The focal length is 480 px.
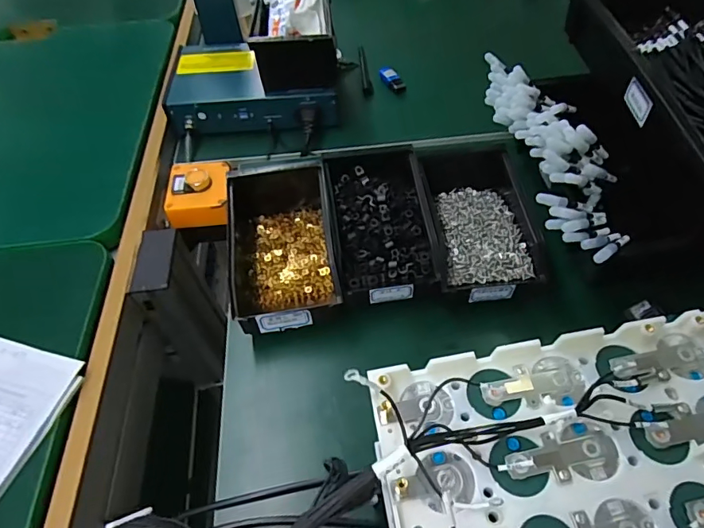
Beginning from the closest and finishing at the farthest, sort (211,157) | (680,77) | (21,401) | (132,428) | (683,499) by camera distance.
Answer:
(683,499), (21,401), (132,428), (680,77), (211,157)

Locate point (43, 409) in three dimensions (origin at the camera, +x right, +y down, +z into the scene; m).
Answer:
(-0.251, 0.119, 0.406)

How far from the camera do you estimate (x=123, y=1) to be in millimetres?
1207

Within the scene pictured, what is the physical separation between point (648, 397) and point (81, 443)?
1.371 ft

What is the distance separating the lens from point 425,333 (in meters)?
0.476

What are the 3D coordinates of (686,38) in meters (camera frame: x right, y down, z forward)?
(0.414, -0.279, 0.566)

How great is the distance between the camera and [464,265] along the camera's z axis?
47.4 cm

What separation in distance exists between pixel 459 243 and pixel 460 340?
100 millimetres

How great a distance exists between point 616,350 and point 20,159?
87.1 centimetres

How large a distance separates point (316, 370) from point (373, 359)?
0.058m

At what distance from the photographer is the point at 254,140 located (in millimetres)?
674

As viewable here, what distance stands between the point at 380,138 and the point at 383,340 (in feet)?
1.024

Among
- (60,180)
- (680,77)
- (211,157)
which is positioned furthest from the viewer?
(60,180)

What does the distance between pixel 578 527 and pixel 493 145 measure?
407 mm

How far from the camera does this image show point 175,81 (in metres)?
0.677

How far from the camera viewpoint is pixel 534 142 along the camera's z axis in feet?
1.558

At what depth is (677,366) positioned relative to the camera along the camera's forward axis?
0.942 ft

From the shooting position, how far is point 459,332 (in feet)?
1.564

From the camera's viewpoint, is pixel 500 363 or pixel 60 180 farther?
pixel 60 180

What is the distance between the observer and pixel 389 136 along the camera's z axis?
0.667m

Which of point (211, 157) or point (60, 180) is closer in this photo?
point (211, 157)

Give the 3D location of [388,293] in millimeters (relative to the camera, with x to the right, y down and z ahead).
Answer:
(37, 28, 466)

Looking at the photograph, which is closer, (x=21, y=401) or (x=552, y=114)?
(x=21, y=401)
